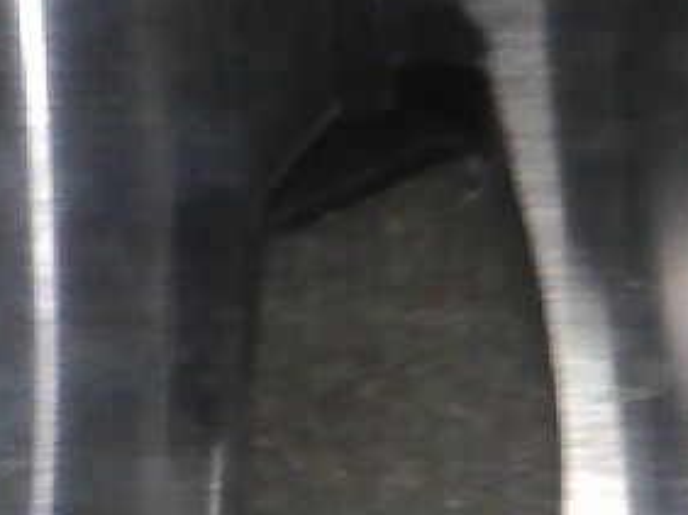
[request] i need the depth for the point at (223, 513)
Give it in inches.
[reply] 6
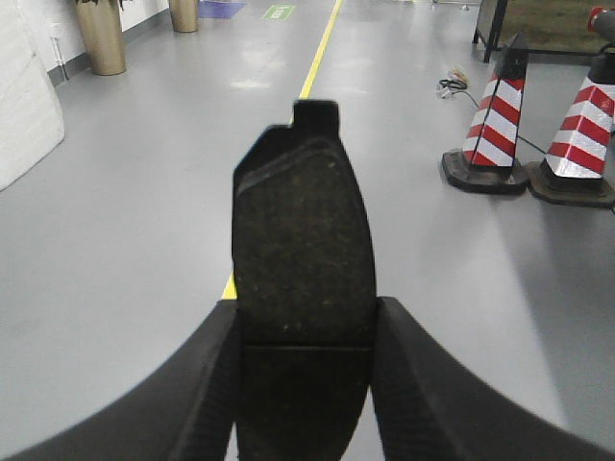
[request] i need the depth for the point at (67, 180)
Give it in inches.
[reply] 88
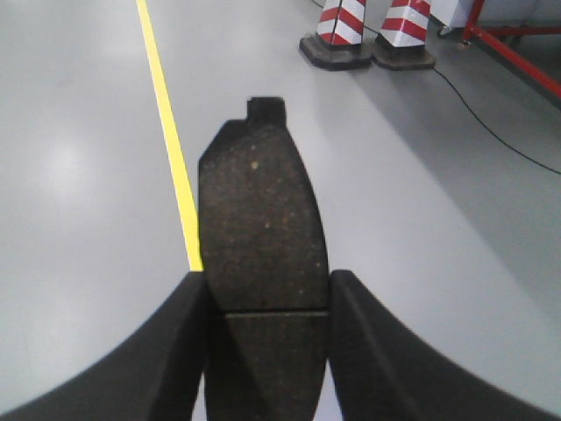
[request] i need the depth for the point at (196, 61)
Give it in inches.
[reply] 91
